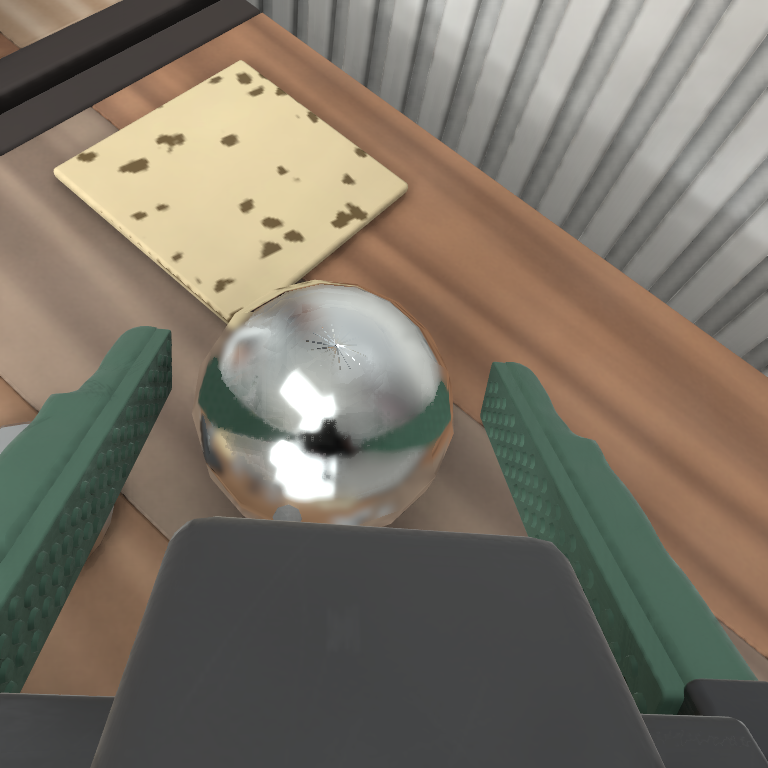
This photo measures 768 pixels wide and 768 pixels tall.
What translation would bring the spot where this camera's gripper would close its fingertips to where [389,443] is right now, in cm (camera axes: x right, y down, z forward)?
(1.4, 1.5, -3.0)

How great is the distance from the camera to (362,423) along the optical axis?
13.5 cm

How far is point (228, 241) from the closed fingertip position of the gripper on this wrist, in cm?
10.3

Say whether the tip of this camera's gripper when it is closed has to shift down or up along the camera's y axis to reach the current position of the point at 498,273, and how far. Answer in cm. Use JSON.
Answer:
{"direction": "up", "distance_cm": 4.3}

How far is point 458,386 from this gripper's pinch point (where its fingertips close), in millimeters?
81

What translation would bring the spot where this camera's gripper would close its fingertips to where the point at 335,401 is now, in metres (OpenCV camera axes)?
(0.003, 0.006, -0.035)

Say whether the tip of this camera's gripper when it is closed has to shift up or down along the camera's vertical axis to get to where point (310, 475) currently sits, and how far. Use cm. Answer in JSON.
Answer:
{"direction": "down", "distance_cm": 2.2}

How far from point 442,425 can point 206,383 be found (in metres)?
0.055

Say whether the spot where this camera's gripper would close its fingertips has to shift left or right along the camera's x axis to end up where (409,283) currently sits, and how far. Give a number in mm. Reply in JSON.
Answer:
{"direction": "right", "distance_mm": 23}

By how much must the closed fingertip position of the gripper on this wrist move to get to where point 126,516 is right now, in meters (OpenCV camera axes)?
(-0.066, 0.043, 0.032)

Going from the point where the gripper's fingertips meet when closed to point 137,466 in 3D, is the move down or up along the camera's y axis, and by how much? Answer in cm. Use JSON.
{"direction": "down", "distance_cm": 2.9}

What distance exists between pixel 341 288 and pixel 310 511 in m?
0.052

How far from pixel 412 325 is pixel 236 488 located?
0.055 metres

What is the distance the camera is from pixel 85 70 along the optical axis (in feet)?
0.954

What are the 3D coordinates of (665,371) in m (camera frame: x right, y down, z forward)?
(0.111, -0.005, 0.254)

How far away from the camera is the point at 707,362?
25.9 centimetres

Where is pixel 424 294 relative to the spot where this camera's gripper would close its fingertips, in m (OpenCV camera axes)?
(0.029, -0.033, 0.086)

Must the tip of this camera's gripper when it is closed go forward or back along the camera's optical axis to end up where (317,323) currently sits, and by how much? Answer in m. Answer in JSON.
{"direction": "back", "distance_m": 0.028}

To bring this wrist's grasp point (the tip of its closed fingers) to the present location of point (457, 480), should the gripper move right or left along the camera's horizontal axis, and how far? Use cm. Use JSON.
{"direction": "right", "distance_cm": 3.8}

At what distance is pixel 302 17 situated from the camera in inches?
17.62
